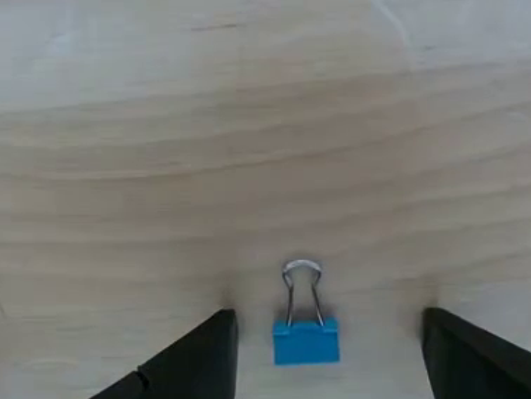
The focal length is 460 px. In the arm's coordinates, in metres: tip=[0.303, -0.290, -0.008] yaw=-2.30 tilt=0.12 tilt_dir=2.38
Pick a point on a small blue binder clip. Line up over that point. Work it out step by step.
Small blue binder clip: at (306, 346)
Spot straight below the gripper: (326, 325)
Error right in the picture ≈ -0.005 m
Error up in the picture ≈ 0.002 m
Picture right, in the arm's axes = (cos(yaw), sin(yaw)) = (cos(-2.30), sin(-2.30)) = (-0.666, -0.746)
Picture up, in the arm's axes = (-sin(yaw), cos(yaw)) = (0.746, -0.666)
Move = error right × picture right + error up × picture up = -0.005 × (-0.666, -0.746) + 0.002 × (0.746, -0.666) = (0.005, 0.002) m
New position = tip + move = (0.303, -0.290) + (0.005, 0.002) = (0.308, -0.288) m
Distance to move = √(0.005² + 0.002²) = 0.005 m
Lined up before the move (within 0.02 m)? 0.005 < 0.02, so yes
